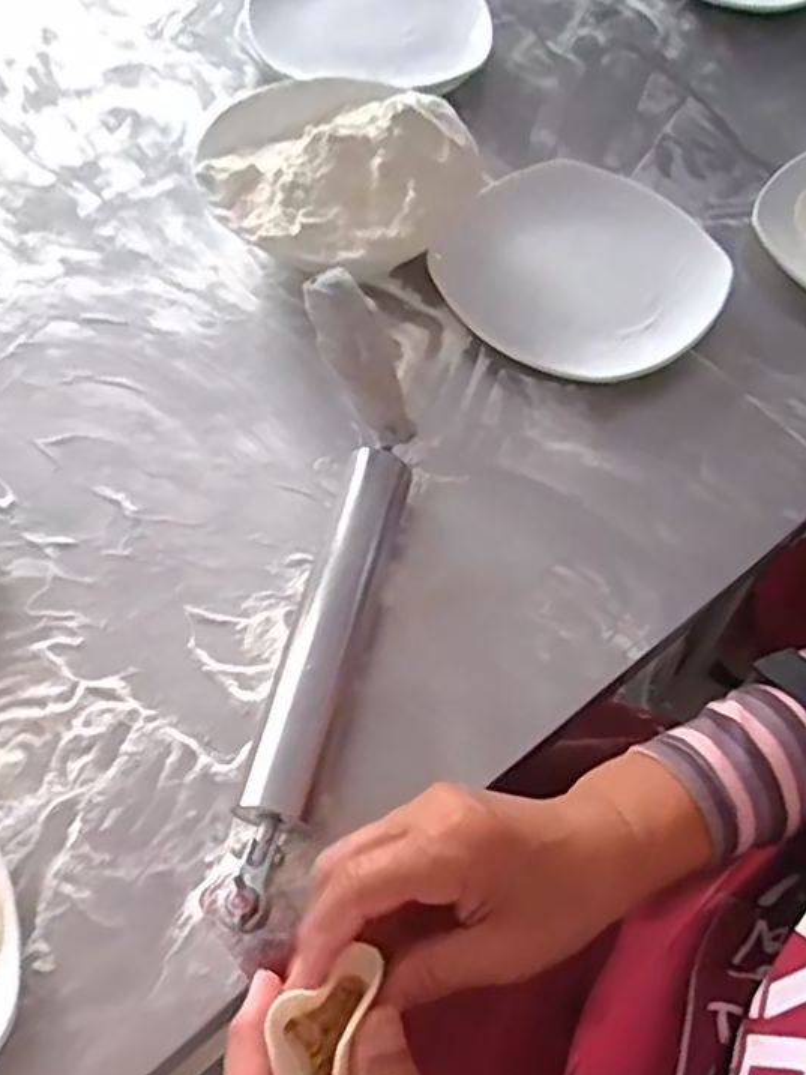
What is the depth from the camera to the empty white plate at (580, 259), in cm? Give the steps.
Opposite edges: (478, 193), (689, 350)
Actual size across the line of sight ≈ 17.3 cm
Size in pixels = √((689 - 478)² + (350 - 193)²) = 263 px
Focal length ≈ 930 px
Distance from the camera = focal length × actual size / size in pixels = 930 × 17.3 / 263 = 61.2 cm
